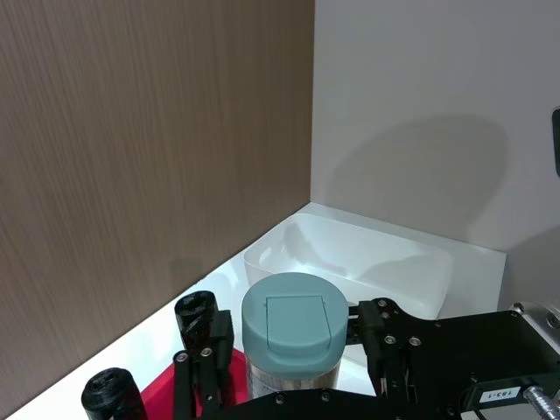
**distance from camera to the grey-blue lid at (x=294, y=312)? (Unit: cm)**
17 centimetres

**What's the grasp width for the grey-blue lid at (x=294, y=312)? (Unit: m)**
0.05 metres

